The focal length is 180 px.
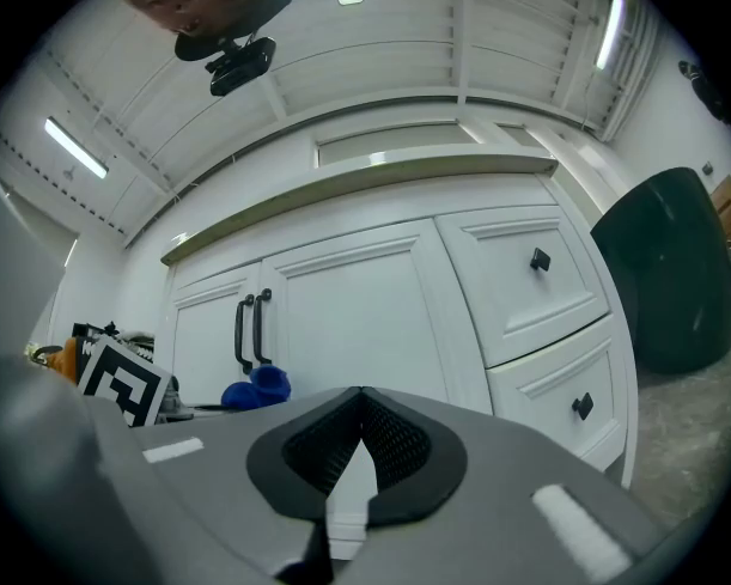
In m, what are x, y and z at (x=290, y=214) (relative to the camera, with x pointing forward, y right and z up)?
(0.306, -0.139, 0.144)

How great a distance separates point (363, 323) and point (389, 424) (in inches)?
5.89

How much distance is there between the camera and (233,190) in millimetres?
1274

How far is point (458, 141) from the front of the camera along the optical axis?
4.235 ft

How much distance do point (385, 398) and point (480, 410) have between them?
6.18 inches

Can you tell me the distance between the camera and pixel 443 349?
0.638 ft

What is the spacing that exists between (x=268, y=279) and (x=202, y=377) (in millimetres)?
208

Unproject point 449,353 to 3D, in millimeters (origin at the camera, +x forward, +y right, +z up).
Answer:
(192, 96, -70)

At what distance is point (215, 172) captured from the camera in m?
1.584

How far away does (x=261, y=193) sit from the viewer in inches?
11.44

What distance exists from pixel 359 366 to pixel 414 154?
34.3 cm

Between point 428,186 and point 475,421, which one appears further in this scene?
point 428,186

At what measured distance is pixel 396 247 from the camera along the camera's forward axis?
250 millimetres

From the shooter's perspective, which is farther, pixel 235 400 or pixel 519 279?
pixel 519 279

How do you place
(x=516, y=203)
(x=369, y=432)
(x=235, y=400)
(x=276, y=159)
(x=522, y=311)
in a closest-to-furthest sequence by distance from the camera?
(x=369, y=432)
(x=235, y=400)
(x=522, y=311)
(x=516, y=203)
(x=276, y=159)

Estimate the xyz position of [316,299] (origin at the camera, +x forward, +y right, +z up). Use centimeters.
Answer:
(24.3, -6.7, -1.0)

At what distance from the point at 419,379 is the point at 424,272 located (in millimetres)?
134

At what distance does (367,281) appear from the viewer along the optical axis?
0.242 meters

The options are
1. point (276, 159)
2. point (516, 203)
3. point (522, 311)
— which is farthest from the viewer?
point (276, 159)

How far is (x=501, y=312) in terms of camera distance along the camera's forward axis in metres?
0.196

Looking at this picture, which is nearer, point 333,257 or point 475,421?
point 475,421

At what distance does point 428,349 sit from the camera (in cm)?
19.9

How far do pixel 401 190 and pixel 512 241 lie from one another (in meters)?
0.198
